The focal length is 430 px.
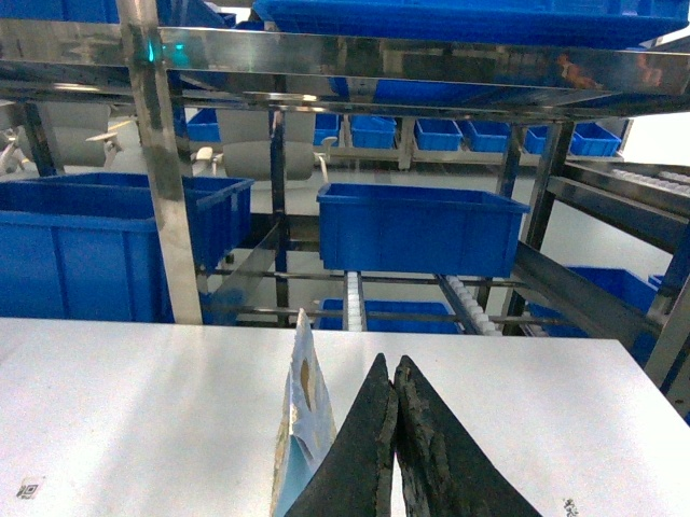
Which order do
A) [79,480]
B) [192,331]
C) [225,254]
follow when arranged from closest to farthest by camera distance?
[79,480], [192,331], [225,254]

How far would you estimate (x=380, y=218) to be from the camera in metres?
0.93

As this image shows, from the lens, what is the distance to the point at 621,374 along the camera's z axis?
0.52 meters

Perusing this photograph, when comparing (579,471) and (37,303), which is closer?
(579,471)

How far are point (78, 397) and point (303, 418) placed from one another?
0.33 m

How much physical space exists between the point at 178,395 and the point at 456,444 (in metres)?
0.45

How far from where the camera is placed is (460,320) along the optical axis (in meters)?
0.85

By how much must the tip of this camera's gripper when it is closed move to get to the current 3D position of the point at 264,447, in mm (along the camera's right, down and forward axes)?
(-96, 148, 307)

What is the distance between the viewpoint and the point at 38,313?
2.064 feet

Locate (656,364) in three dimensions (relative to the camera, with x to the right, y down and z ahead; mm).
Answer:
(432, 139, 616)

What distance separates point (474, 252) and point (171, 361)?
26.68 inches

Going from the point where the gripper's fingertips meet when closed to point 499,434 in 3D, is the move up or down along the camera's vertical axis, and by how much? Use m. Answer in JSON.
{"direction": "down", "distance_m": 0.145}

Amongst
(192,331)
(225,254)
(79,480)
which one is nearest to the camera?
(79,480)

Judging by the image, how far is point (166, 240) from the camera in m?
0.51

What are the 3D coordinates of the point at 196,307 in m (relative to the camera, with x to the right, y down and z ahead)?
(-0.203, 0.050, 0.549)

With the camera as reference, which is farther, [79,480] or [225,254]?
[225,254]

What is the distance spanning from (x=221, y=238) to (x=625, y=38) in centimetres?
79.4

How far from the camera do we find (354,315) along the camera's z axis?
0.74 metres

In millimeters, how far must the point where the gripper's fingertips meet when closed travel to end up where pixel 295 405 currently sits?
173

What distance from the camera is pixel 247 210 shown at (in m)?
1.17

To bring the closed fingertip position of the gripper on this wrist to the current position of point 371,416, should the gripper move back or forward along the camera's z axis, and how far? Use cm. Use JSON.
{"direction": "back", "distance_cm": 2.4}

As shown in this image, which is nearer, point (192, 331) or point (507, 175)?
point (192, 331)

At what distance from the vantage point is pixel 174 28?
39.8 cm

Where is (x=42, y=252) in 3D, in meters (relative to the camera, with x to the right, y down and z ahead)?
(-0.438, -0.022, 0.595)

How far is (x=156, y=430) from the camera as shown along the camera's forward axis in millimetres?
420

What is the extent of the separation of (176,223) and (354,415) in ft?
1.55

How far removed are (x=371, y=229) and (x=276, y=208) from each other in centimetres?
39.2
